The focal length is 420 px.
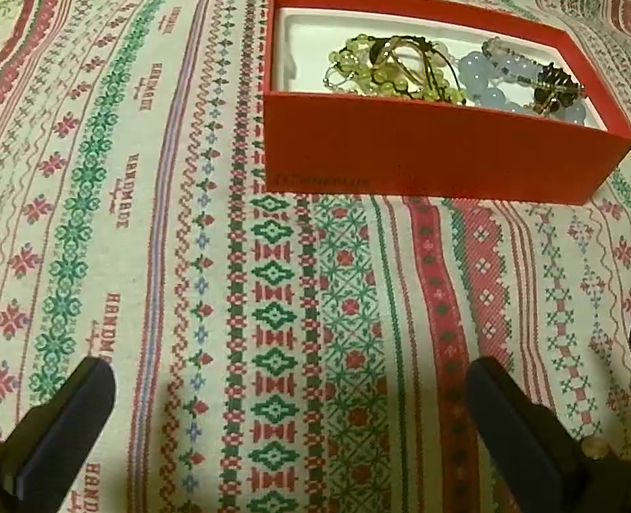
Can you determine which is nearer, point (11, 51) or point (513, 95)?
point (513, 95)

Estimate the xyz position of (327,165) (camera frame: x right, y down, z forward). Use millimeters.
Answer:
(5, -37, 170)

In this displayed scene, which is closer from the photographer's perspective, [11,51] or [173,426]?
[173,426]

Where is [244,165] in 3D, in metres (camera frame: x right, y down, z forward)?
(-0.033, -0.042, 0.188)

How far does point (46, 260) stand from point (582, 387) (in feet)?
0.811

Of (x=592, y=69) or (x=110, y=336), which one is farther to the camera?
(x=592, y=69)

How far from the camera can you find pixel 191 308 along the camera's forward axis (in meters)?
0.156

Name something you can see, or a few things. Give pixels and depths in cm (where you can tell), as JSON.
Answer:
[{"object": "yellow-green bead bracelet", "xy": [364, 65]}, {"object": "patterned cloth", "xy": [183, 292], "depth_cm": 15.8}, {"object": "red box", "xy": [439, 151], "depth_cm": 16.3}]

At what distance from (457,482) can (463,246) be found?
0.329 feet

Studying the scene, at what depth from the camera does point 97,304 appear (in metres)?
0.155

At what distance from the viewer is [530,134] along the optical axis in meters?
0.152

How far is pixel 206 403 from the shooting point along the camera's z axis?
139mm

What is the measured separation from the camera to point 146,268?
6.38 inches

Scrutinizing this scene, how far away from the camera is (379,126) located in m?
0.150

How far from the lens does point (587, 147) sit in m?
0.157

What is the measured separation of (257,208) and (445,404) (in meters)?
0.112

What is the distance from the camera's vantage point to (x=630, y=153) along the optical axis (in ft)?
0.732

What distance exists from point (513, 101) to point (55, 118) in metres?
0.248
